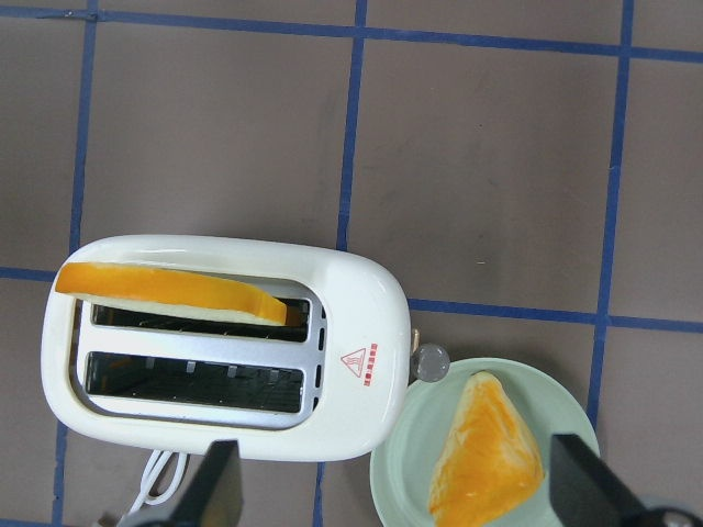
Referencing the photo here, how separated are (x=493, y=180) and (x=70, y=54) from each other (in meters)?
0.401

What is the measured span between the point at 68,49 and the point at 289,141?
219mm

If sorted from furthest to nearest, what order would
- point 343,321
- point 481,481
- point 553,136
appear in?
point 553,136 → point 481,481 → point 343,321

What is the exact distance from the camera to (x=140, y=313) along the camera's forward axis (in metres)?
0.331

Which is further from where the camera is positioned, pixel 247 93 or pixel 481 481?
pixel 247 93

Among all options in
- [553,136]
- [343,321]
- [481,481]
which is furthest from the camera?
[553,136]

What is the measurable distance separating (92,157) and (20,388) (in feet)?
0.745

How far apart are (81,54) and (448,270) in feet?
1.273

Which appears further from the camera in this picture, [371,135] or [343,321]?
[371,135]

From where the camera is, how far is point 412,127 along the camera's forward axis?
46.0cm

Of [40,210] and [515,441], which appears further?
[40,210]

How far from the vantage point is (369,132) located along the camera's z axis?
0.461m

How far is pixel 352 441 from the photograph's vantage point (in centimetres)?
29.8

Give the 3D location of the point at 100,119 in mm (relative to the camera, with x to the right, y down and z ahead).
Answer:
(-231, -132, 466)

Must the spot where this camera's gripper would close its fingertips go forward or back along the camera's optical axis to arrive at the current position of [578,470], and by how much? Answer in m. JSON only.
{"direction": "back", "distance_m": 0.034}

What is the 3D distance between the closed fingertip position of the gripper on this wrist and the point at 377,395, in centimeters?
13.9

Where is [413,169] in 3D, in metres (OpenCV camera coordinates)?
(0.054, -0.085, 0.461)

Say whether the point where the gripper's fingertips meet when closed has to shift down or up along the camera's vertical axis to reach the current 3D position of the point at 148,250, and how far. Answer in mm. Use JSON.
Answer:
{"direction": "up", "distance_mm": 65}

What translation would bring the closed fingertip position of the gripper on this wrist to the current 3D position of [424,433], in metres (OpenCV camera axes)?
(0.053, 0.097, 0.306)

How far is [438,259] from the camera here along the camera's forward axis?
0.463 meters

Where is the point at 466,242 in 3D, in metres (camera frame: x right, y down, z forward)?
(0.102, -0.019, 0.462)

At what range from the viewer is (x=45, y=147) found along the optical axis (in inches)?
18.42

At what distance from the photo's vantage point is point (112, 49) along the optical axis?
46.3cm

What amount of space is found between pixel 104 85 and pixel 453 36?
1.044ft

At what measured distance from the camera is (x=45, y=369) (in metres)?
0.303

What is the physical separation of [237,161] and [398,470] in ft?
1.037

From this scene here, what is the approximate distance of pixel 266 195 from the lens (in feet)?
1.524
